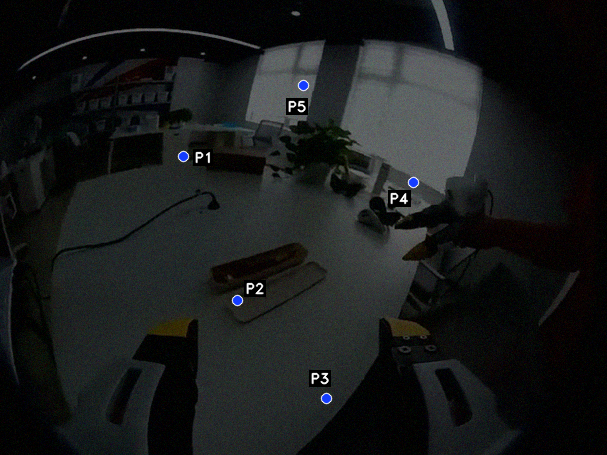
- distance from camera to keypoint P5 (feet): 9
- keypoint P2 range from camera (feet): 1
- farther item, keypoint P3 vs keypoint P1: keypoint P1
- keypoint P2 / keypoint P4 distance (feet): 8
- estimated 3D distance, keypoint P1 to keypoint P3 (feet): 10
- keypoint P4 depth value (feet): 7
